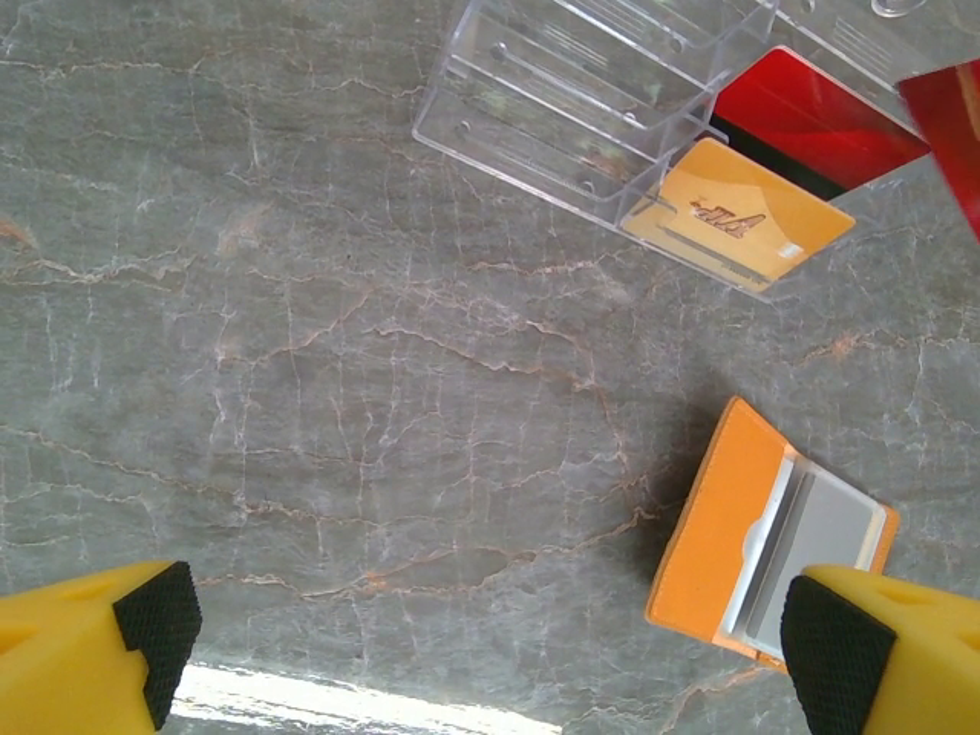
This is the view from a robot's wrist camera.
> To approach the red credit card @ (787, 103), should a gripper at the image's centre head right or left in the picture?
right
> If the yellow card @ (726, 215) were slid sideways to the nearer side edge of the photo, which edge would it reach, left or right?
right
